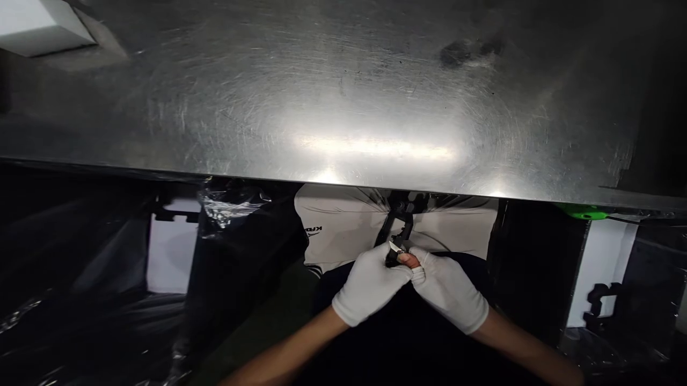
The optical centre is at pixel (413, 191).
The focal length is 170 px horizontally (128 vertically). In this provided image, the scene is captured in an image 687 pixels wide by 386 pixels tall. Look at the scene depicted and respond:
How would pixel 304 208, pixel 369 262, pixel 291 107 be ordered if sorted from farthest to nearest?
pixel 304 208 > pixel 369 262 > pixel 291 107

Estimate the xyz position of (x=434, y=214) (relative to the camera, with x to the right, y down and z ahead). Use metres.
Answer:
(0.044, 0.064, 0.367)

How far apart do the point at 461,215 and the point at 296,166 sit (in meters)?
0.303

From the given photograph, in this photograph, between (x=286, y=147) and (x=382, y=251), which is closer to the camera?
(x=286, y=147)

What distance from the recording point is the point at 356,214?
338 mm

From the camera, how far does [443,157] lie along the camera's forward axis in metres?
0.216

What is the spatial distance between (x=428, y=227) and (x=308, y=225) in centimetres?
23.7

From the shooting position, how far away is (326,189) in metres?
0.329

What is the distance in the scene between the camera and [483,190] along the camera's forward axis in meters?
0.229

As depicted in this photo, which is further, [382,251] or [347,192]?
[347,192]

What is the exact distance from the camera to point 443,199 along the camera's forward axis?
377 mm

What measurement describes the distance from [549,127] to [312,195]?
0.398 m

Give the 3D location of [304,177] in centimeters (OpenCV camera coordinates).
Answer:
(-12.3, -2.1, 19.8)

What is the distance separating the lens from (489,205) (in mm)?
374

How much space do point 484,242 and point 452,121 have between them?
33.4cm

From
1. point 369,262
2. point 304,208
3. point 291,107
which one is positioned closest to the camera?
point 291,107

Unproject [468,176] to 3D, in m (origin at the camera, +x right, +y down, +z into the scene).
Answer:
(0.071, -0.026, 0.223)

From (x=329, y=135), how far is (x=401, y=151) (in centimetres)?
8.5

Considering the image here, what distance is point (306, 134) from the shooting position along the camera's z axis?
0.194 m

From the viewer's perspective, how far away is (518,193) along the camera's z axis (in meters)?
0.237

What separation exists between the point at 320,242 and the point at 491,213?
354 mm

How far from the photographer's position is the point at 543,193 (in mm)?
243
